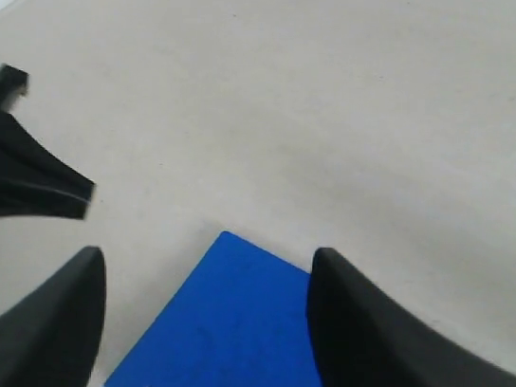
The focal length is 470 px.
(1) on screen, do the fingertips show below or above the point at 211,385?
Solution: Above.
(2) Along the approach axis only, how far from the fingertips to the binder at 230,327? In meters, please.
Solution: 0.183m.
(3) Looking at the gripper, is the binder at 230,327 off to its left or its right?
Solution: Right.
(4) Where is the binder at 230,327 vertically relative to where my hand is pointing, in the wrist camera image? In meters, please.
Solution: 0.174m down.
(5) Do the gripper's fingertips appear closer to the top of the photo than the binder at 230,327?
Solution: Yes.
